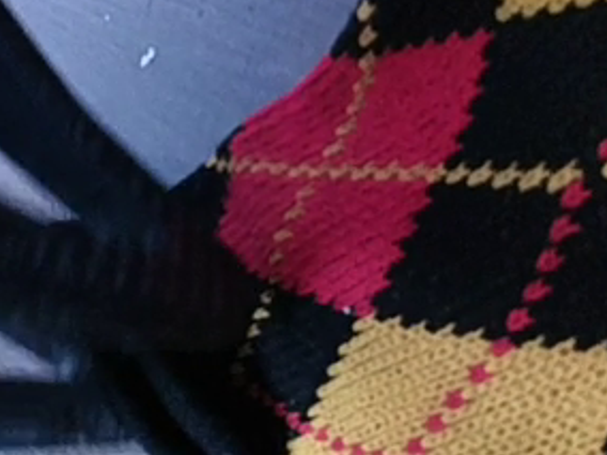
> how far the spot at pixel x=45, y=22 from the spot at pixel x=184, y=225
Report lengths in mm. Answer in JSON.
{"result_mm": 107}
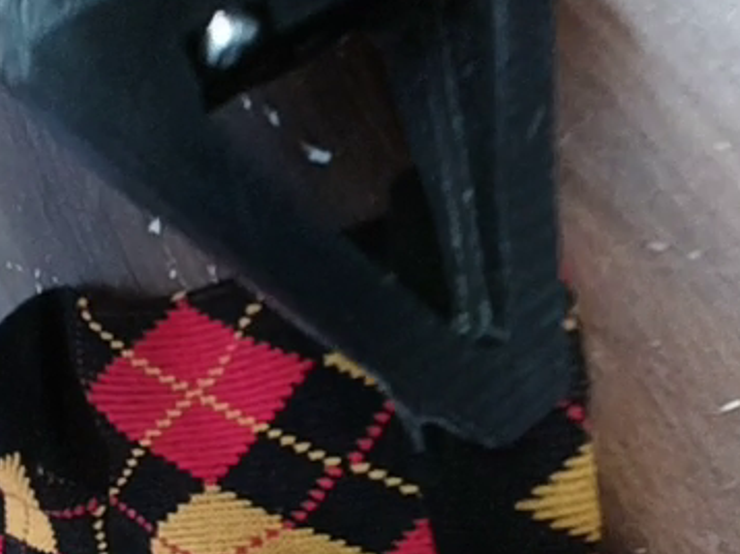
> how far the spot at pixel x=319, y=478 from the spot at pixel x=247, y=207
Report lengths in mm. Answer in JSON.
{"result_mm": 78}
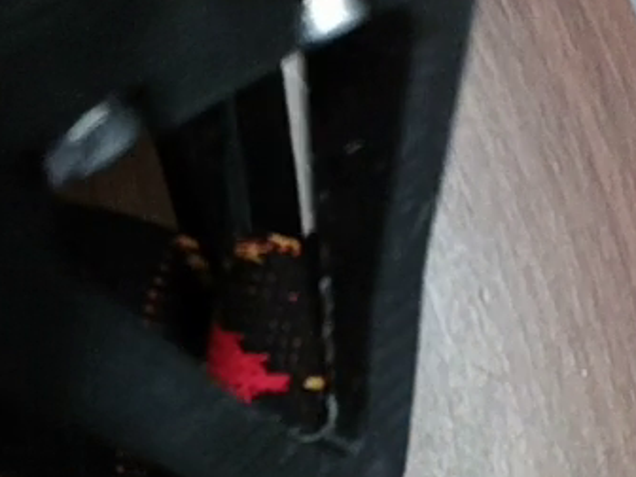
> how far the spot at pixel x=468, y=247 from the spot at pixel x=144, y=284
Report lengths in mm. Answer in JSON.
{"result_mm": 57}
